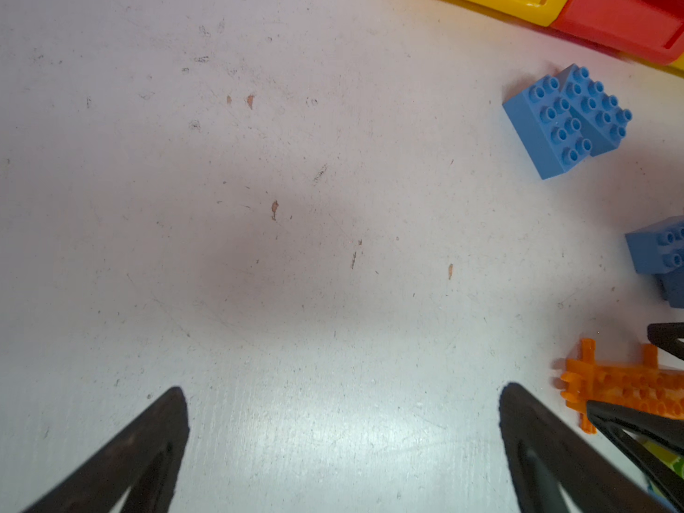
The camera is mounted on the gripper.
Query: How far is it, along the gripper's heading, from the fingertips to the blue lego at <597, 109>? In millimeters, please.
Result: 190 mm.
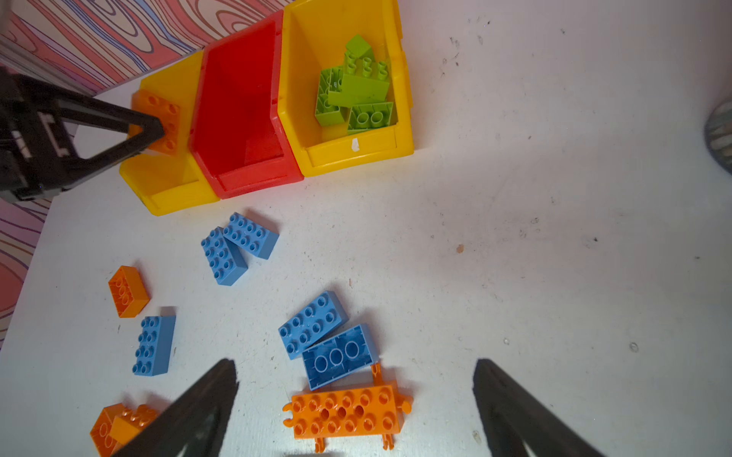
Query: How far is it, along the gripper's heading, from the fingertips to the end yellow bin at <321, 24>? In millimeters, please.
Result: 311 mm.
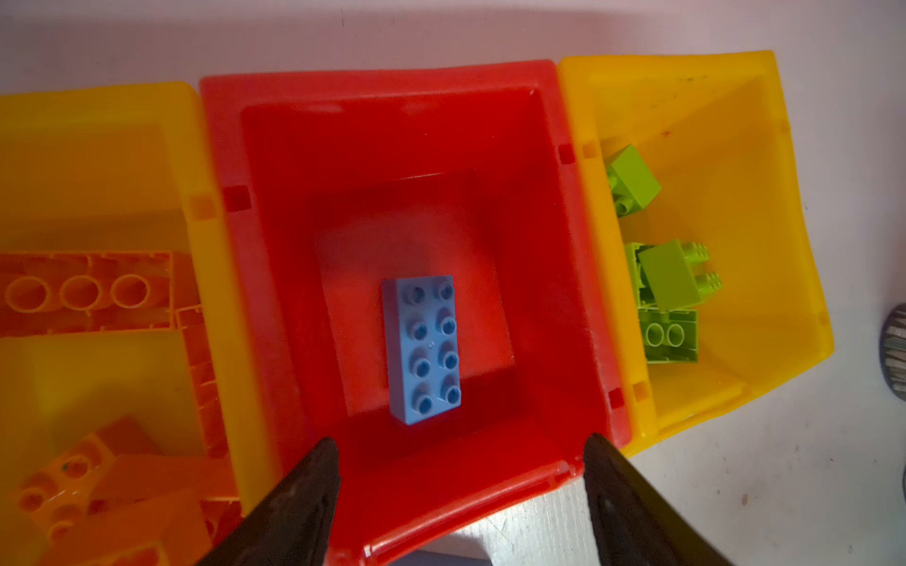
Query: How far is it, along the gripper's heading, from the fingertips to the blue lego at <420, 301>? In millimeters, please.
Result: 68 mm.
